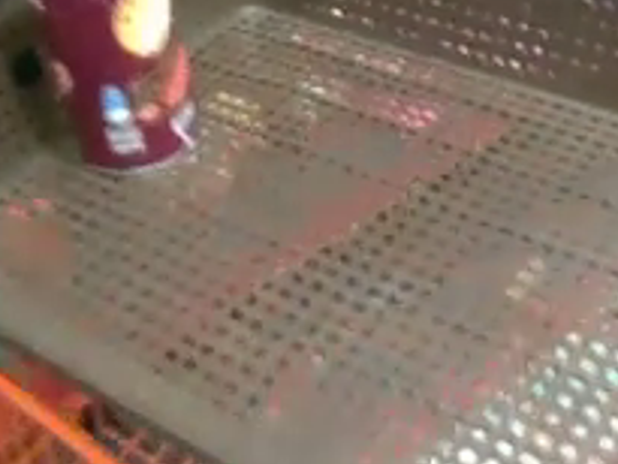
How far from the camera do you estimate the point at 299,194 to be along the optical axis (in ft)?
1.696

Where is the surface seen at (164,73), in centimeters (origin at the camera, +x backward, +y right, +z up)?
(-52.7, -7.6, 8.3)

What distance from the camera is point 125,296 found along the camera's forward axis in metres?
0.470

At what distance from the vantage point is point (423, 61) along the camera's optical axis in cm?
58.7

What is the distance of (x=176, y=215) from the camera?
510mm

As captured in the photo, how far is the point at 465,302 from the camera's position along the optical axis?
0.455 m

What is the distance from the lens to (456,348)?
17.24 inches

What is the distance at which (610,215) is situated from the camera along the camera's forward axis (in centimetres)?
48.7

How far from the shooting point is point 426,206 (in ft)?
1.643

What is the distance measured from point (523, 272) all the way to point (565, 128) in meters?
0.110

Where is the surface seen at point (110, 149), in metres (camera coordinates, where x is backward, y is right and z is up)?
(-0.538, -0.108, 0.044)

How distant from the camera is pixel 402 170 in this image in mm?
522

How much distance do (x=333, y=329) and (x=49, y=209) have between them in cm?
17.1

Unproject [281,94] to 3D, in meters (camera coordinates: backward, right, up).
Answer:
(-0.577, -0.016, 0.079)
